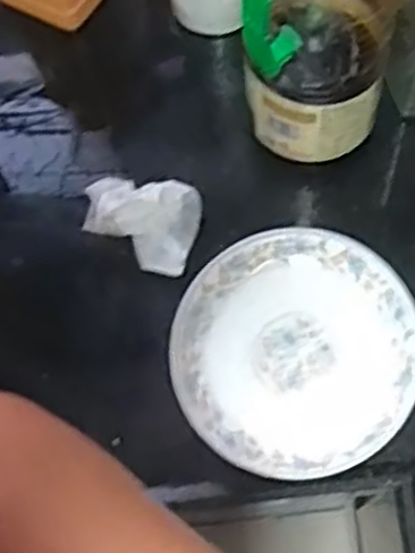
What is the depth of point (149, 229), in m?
0.600
